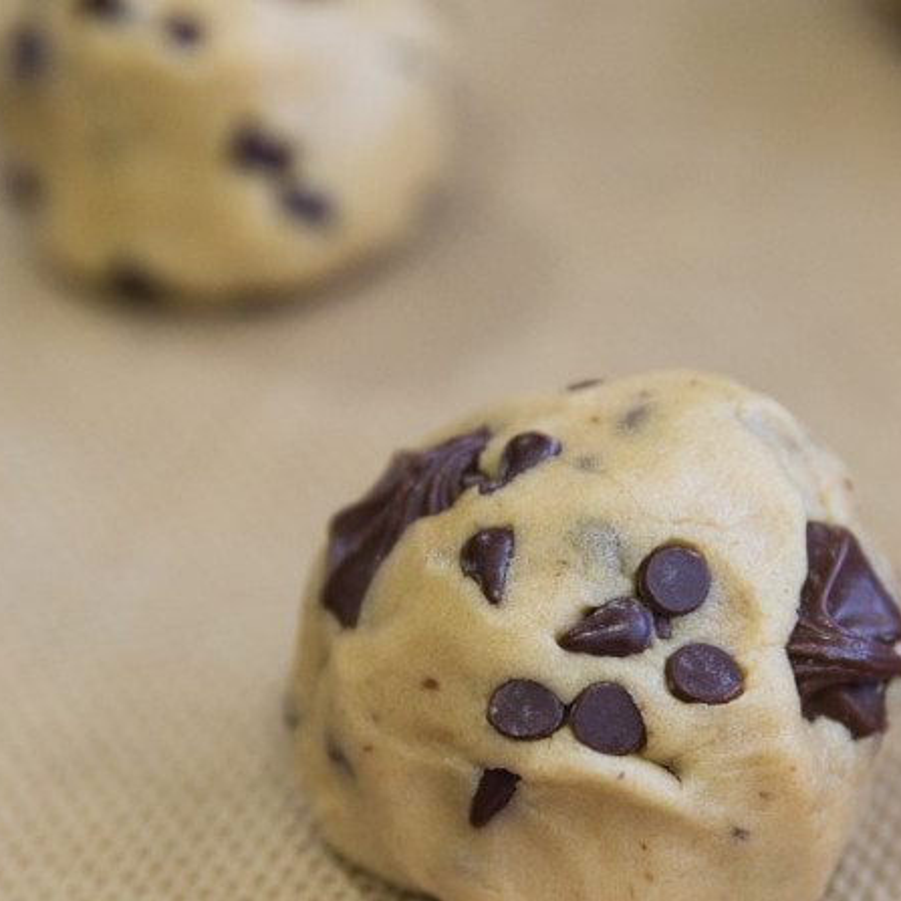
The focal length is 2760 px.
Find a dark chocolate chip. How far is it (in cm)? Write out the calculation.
Position in the image: (845, 635)
Opposite edges: (833, 525), (855, 736)
Span in the image = √((855 - 833)² + (736 - 525)²) = 212 px
Real span ≈ 1.7 cm
Distance = focal length × real span / span in the image = 2760 × 1.7 / 212 = 22.1 cm
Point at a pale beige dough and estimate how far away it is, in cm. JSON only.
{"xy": [573, 801], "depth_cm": 21.7}
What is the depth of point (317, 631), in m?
0.237
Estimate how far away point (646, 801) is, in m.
0.215
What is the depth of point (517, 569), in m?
0.219
